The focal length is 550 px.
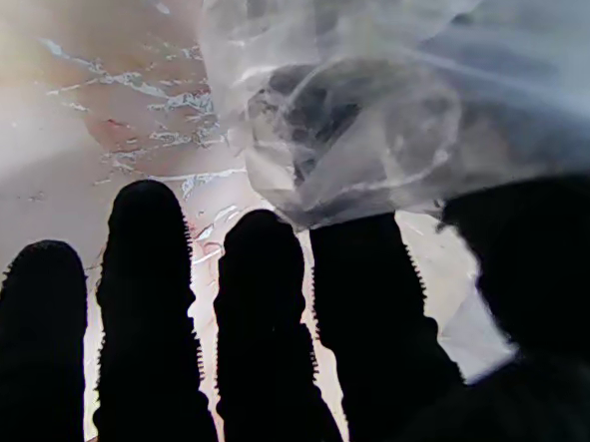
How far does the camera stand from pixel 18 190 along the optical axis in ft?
0.644

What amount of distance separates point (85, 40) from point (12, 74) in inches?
1.33

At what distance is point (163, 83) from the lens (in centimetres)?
24.3

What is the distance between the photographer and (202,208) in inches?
11.13

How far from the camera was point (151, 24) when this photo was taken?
0.230 m

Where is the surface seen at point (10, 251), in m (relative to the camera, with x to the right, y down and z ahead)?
(-0.107, 0.012, 0.199)

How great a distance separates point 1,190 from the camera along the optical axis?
0.191m

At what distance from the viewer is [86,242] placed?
22.6 cm

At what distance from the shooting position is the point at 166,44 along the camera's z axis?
239mm

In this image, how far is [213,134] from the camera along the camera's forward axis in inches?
10.98

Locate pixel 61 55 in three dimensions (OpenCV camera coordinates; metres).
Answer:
(-0.089, -0.063, 0.198)
